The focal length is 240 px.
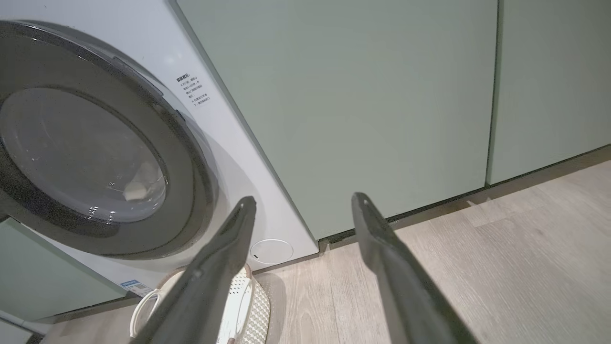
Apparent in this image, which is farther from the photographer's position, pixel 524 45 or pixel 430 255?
pixel 430 255

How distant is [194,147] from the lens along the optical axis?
1.252 ft

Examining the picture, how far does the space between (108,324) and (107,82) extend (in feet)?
3.108

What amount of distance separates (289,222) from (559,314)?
54.3 cm

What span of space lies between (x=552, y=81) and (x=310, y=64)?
17.91 inches

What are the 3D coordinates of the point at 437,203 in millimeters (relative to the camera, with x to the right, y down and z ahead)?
(353, 84, 618)

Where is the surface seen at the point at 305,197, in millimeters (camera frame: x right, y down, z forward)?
(3, 55, 515)

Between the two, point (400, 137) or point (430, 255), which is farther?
point (430, 255)

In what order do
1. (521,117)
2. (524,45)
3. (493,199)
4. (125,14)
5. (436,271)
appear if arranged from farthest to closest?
(493,199), (436,271), (521,117), (524,45), (125,14)

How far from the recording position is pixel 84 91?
34.0 centimetres

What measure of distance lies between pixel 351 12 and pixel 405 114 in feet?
0.639

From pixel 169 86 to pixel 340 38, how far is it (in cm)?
26.9

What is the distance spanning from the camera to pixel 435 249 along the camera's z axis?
571mm

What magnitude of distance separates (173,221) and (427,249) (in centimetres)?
59.1

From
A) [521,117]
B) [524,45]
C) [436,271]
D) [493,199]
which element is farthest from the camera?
[493,199]

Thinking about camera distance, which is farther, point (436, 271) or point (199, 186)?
point (436, 271)

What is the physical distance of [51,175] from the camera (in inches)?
18.55

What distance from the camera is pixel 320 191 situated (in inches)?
20.01

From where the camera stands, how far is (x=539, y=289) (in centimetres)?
42.9

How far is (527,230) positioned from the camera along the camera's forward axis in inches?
20.57

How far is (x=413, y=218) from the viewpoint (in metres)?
0.649

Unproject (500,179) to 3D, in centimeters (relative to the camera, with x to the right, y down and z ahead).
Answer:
(46.6, 1.8, 54.2)

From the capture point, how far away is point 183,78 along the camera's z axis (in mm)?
350
